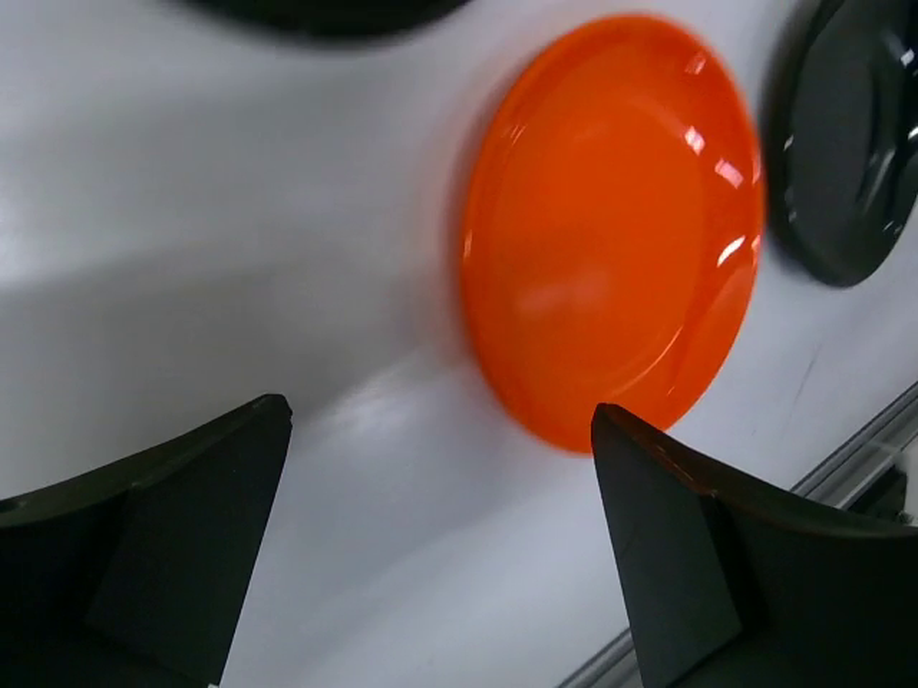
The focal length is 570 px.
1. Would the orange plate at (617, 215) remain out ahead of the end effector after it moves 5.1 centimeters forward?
Yep
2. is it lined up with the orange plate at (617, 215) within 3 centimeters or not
Nope
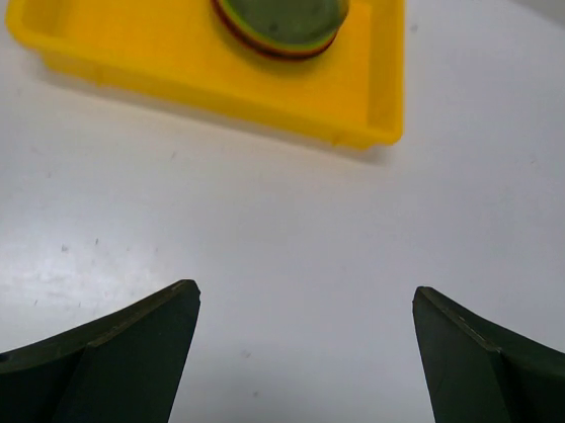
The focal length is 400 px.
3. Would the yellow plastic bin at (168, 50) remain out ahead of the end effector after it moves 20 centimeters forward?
Yep
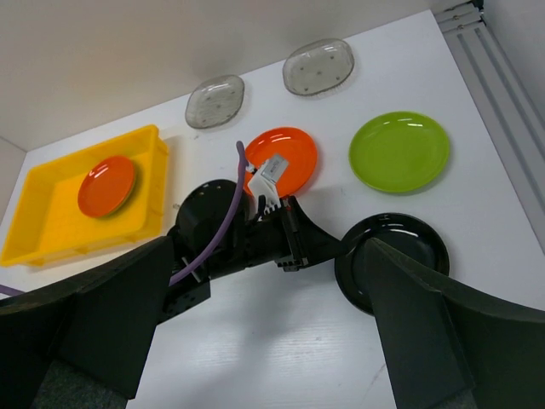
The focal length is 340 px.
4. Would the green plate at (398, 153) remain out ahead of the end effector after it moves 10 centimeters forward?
Yep
